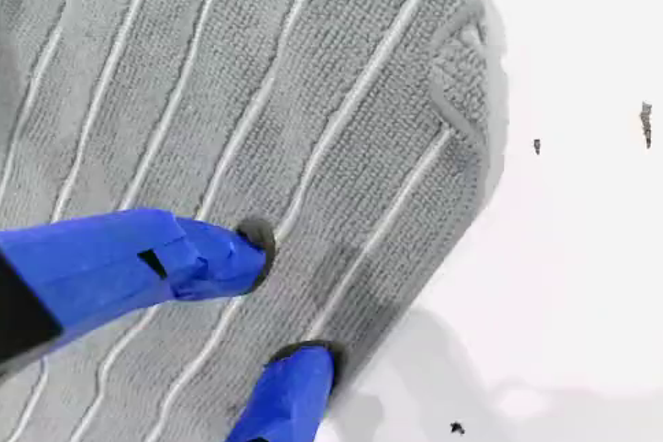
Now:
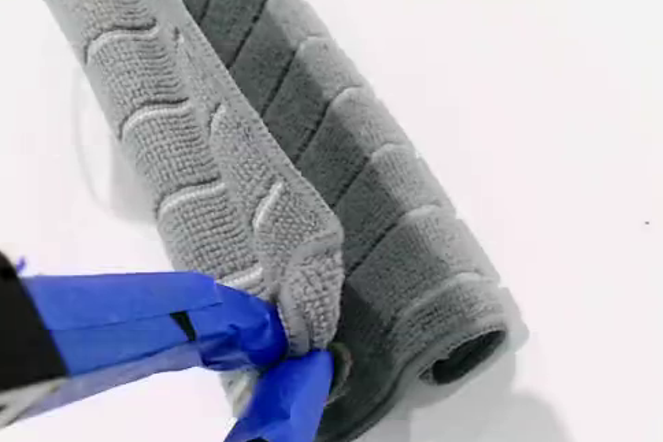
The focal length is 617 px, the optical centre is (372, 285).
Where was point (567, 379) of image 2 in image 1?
out of view
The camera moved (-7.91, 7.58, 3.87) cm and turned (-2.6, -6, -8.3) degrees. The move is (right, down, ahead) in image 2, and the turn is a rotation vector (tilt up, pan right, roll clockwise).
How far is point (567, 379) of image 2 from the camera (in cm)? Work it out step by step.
Match in image 1: out of view, so can't triangulate
Estimated depth: about 17.9 cm
